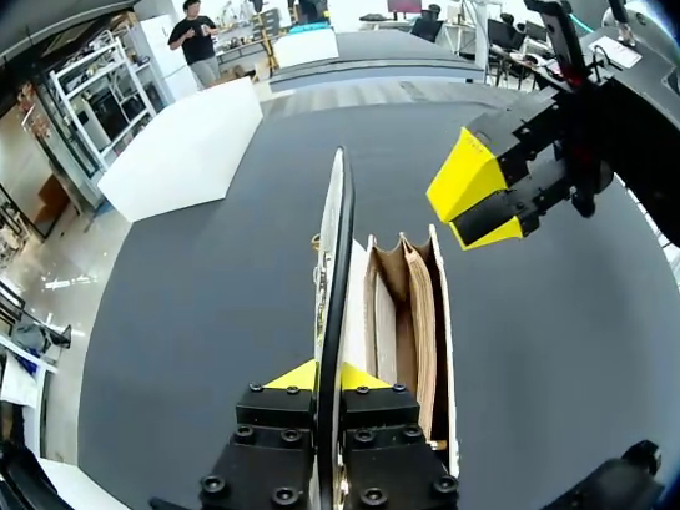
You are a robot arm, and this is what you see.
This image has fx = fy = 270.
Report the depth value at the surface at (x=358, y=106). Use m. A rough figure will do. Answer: 0.64
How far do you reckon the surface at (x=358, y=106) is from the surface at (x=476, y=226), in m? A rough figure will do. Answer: 0.65
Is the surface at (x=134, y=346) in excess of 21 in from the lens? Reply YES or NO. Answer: NO
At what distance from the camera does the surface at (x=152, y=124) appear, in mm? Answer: 528
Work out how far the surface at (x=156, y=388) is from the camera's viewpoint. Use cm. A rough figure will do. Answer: 27
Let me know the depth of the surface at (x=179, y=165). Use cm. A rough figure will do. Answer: 40
